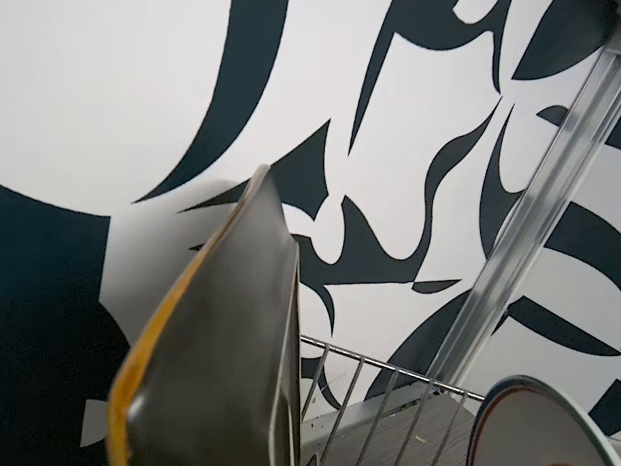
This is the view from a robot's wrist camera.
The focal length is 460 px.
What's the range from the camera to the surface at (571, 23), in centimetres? 45.7 centimetres
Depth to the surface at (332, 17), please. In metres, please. 0.274 metres
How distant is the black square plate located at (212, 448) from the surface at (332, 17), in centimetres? 24.3 centimetres
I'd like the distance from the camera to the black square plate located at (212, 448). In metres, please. 0.086 metres
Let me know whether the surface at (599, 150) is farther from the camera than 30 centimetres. yes
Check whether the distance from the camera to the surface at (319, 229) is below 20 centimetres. no
